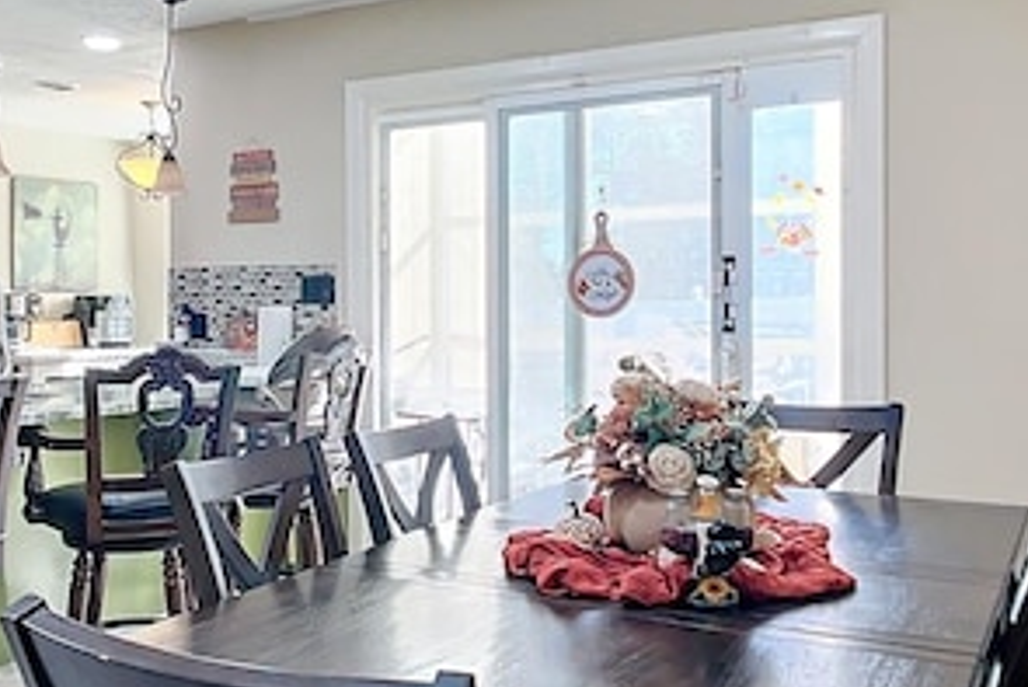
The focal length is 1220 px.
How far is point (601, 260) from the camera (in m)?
4.277
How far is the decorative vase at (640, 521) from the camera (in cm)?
193.7
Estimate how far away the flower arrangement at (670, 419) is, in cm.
191.4
